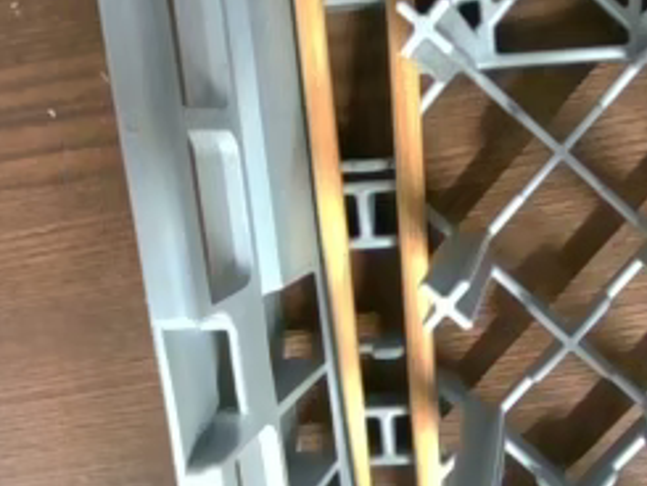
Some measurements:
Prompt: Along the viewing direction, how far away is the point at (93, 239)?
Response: Estimated at 292 mm.

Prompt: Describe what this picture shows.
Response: A close view of a grey plastic frame with slots and a criss-cross lattice, along with two long orange-brown strips, over a brown wood-grain surface.

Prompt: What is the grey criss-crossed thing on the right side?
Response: A plastic lattice or grid

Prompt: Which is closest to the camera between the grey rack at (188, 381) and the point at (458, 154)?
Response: Should be the grey rack at (188, 381).

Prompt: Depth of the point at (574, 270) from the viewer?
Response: The depth is 254 mm.

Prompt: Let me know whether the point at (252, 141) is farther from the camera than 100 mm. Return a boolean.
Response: true

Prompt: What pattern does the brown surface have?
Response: Wood grain

